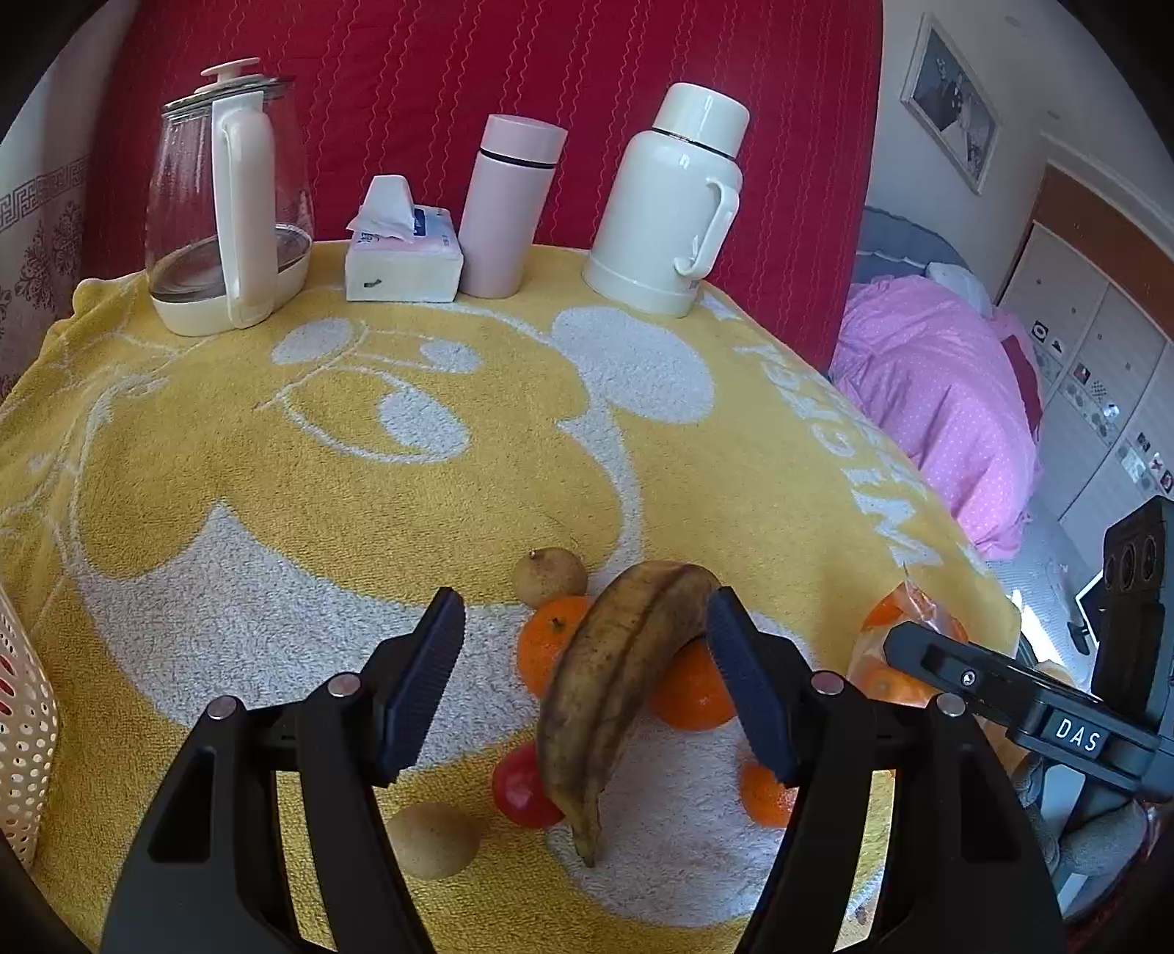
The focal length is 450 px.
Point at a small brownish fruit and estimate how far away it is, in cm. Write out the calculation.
Pixel: (544, 574)
Opposite edges: (514, 585), (582, 564)
Apparent size = sqrt((582 - 514)^2 + (585 - 564)^2) = 71 px
Real size: about 2.7 cm
Distance = focal length * real size / apparent size = 450 * 2.7 / 71 = 17.1 cm
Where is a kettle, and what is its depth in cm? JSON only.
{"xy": [670, 210], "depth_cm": 35.8}
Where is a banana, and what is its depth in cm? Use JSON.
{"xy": [650, 610], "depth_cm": 11.3}
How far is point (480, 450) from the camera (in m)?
0.23
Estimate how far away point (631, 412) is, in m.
0.29
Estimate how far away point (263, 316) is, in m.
0.25
